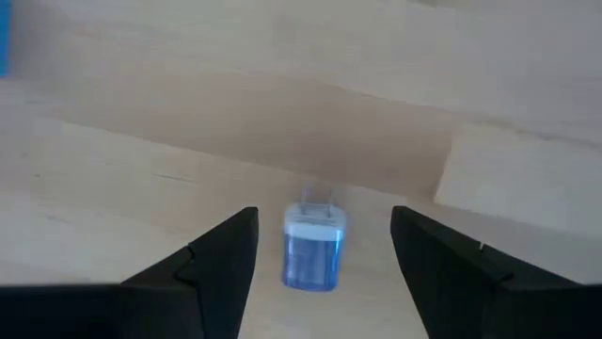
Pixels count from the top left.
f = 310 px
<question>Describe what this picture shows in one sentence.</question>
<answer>A black two-fingered gripper is held over a pale wooden surface, with a small blue and white two-pronged object that looks like a plug-in charger between its fingers.</answer>
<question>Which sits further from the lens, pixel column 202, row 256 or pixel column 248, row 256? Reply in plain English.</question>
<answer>Pixel column 248, row 256 is more distant.</answer>
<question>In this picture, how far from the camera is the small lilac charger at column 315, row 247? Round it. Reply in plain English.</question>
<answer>It's about 15 centimetres away.</answer>
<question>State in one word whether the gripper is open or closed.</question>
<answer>Open</answer>
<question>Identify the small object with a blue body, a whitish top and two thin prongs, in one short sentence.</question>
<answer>It looks like a small plug-in charger.</answer>
